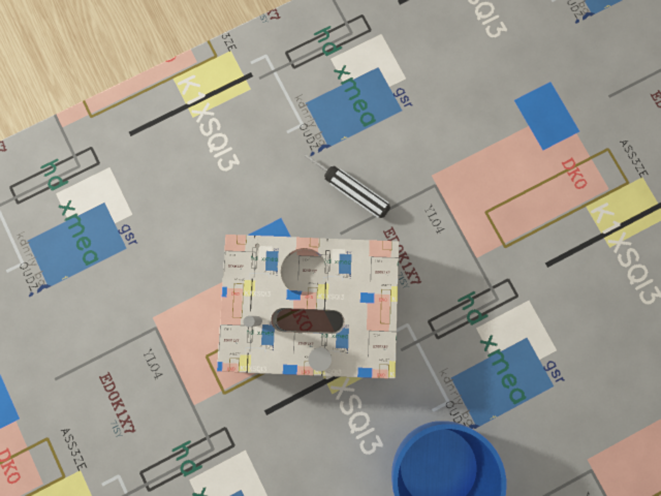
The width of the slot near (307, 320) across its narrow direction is 2 cm.
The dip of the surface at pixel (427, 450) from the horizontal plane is 0 degrees.
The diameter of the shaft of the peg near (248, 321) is 1 cm.
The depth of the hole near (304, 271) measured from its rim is 2 cm.
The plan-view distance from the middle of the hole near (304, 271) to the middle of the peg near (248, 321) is 7 cm.
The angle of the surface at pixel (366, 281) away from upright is 90 degrees.
